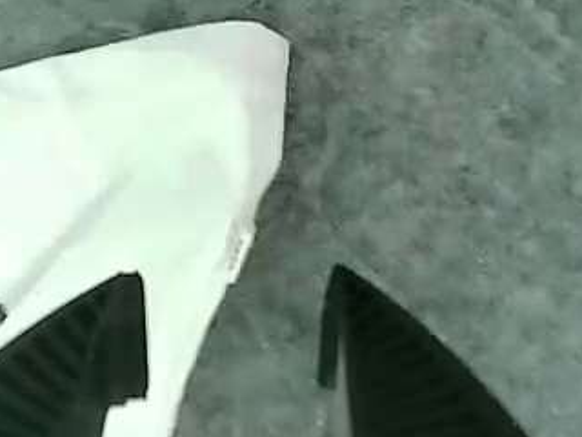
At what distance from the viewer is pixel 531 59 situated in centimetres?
19.3

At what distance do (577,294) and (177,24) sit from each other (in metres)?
0.119

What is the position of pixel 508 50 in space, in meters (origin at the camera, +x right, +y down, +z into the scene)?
(0.048, -0.038, 0.192)

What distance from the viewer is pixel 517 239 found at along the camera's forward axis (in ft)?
0.693

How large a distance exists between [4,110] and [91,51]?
25mm

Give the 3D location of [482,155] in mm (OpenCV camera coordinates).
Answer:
(45, -15, 202)

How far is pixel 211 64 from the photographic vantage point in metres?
0.180

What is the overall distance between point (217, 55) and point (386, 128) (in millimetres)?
44

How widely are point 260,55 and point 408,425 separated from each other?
0.103m

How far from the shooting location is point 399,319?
12.2 cm

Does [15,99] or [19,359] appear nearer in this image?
[19,359]

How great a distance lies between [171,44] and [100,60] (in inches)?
0.65

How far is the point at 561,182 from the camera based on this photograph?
0.677 feet

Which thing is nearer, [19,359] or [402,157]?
[19,359]

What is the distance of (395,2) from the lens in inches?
7.26

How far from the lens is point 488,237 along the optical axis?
210 millimetres

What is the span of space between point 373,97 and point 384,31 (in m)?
0.015

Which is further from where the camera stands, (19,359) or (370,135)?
(370,135)

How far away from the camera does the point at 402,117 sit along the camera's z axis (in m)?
0.196

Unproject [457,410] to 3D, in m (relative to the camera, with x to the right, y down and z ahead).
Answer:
(0.019, 0.022, 0.103)

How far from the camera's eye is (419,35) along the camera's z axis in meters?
0.188
